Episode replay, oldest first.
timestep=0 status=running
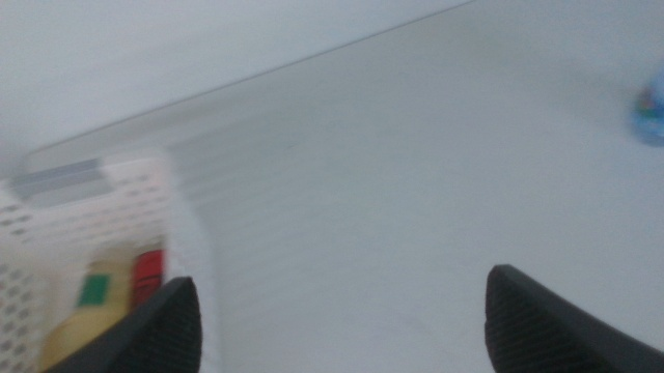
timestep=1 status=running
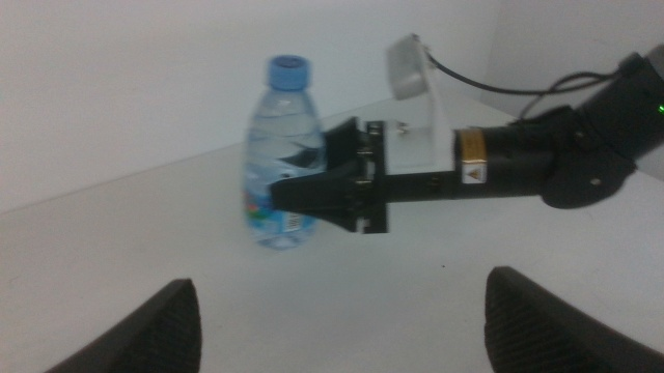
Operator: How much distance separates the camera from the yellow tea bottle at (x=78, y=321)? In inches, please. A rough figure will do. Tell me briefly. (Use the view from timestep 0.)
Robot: Maybe 15 in.
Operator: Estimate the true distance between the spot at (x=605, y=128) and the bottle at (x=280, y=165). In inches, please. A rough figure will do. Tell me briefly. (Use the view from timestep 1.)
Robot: Somewhere around 9 in.
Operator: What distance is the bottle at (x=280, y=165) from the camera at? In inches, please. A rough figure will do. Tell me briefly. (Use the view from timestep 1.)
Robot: Maybe 14 in.
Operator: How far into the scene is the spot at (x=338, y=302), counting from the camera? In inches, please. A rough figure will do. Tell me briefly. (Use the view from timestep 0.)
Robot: The spot at (x=338, y=302) sits about 17 in away.
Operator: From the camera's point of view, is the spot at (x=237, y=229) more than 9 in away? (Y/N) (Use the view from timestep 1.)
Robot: Y
